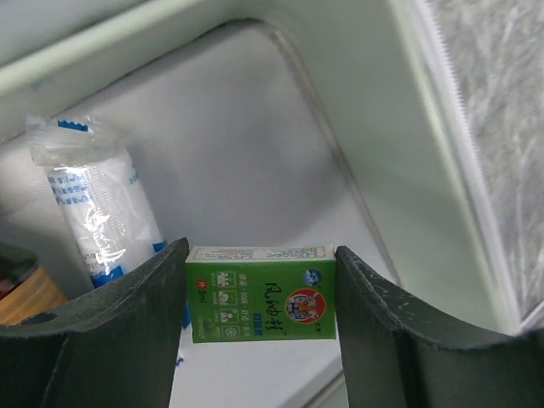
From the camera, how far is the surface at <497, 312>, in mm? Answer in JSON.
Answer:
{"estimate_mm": 174}
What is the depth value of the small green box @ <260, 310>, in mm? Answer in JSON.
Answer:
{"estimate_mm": 137}
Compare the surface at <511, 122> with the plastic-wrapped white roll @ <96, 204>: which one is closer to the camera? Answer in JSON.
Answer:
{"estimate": "plastic-wrapped white roll @ <96, 204>"}
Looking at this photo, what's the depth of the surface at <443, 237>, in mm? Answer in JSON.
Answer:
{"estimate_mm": 175}
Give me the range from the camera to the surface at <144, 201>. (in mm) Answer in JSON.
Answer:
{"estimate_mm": 148}
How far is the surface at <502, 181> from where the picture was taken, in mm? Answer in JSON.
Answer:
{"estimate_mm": 287}
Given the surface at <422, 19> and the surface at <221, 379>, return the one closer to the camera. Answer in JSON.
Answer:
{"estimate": "surface at <422, 19>"}
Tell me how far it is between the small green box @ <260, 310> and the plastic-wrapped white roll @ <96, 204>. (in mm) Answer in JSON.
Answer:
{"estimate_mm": 70}
